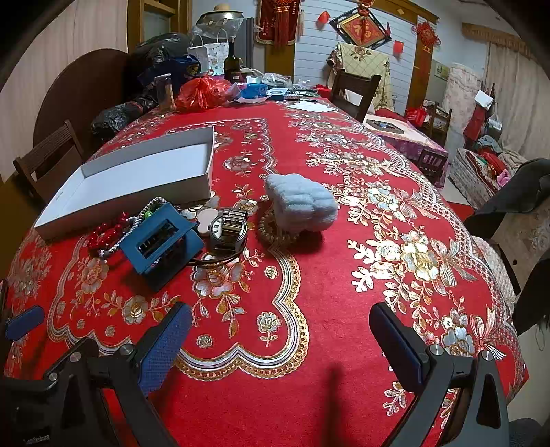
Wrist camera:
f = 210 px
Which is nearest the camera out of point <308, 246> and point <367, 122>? point <308, 246>
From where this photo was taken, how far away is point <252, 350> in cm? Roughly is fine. 13
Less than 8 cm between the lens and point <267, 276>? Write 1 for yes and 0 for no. 0
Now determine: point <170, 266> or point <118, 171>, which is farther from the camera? point <118, 171>
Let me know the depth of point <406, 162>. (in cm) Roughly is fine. 35
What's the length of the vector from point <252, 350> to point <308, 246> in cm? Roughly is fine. 11
